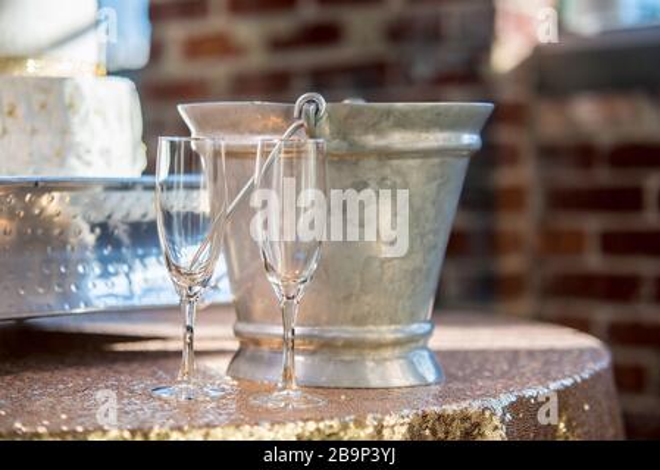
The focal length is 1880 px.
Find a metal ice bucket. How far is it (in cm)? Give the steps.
Pixel: (353, 276)
Opposite edges: (324, 385), (379, 106)
Size in the image = √((379 - 324)² + (385 - 106)²) = 284 px
Actual size ≈ 23.0 cm
Depth = focal length · actual size / size in the image = 1880 · 23.0 / 284 = 152.3 cm
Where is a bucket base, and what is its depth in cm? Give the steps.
Pixel: (340, 367)
Opposite edges: (230, 364), (441, 370)
Size in the image = √((441 - 230)² + (370 - 364)²) = 211 px
Actual size ≈ 17.2 cm
Depth = focal length · actual size / size in the image = 1880 · 17.2 / 211 = 153.3 cm
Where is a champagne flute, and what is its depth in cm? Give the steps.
Pixel: (290, 241)
Opposite edges: (287, 406), (290, 138)
Size in the image = √((290 - 287)² + (406 - 138)²) = 268 px
Actual size ≈ 20.3 cm
Depth = focal length · actual size / size in the image = 1880 · 20.3 / 268 = 142.4 cm
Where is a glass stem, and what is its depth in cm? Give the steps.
Pixel: (288, 342)
Opposite edges: (288, 389), (290, 298)
Size in the image = √((290 - 288)² + (389 - 298)²) = 91 px
Actual size ≈ 7.0 cm
Depth = focal length · actual size / size in the image = 1880 · 7.0 / 91 = 144.6 cm
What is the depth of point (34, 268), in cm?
155.6
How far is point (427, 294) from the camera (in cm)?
155.9
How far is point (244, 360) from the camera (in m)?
1.562
